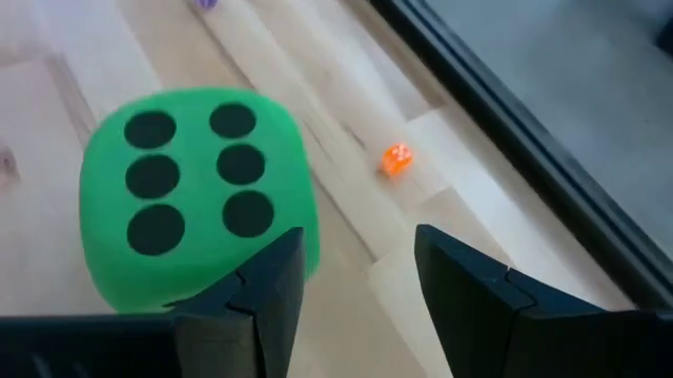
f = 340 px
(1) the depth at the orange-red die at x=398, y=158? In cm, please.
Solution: Approximately 21.7cm
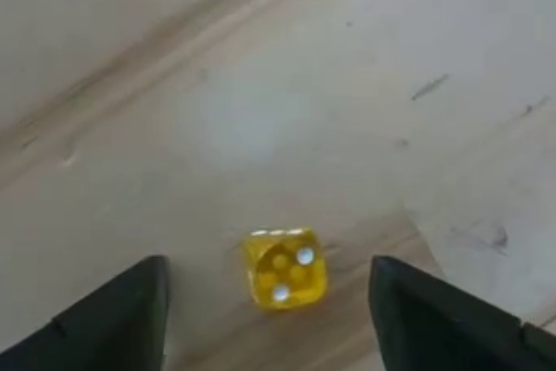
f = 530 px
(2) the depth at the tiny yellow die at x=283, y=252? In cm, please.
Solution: Approximately 10.6cm
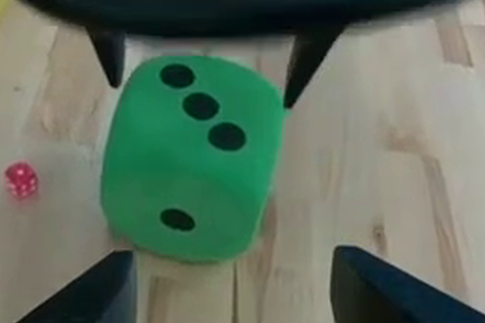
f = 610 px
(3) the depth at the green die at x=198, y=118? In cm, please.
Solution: Approximately 27.9cm
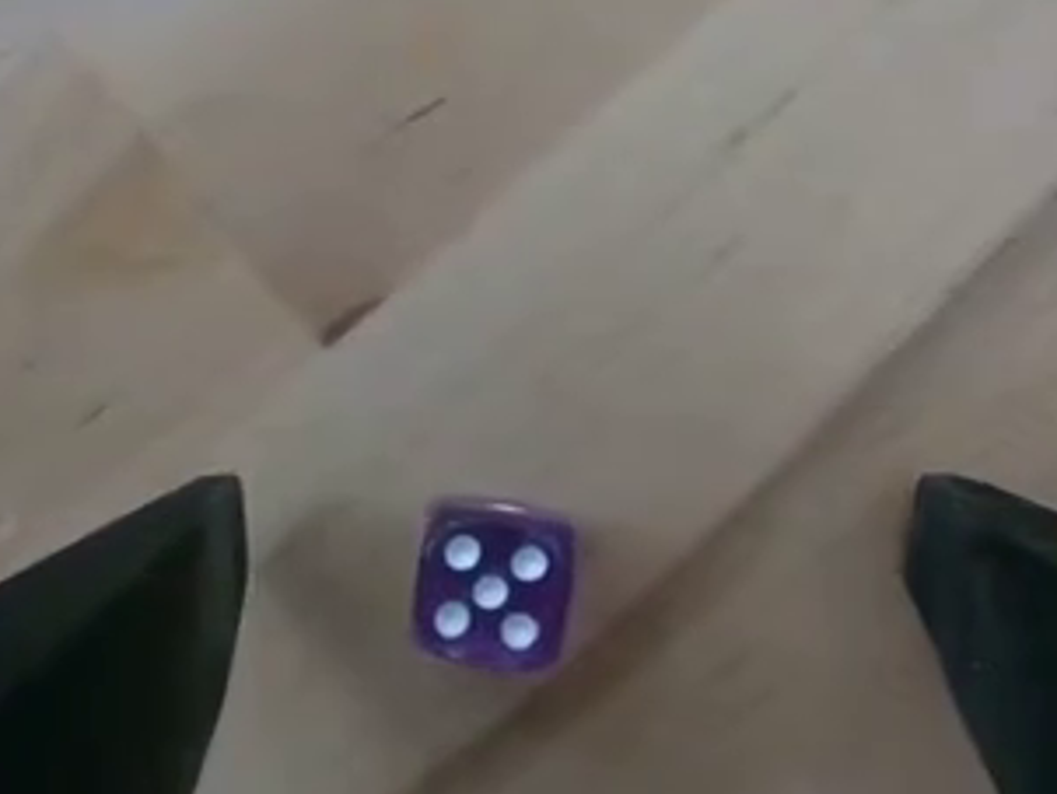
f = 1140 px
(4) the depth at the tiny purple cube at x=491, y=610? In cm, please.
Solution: Approximately 9.6cm
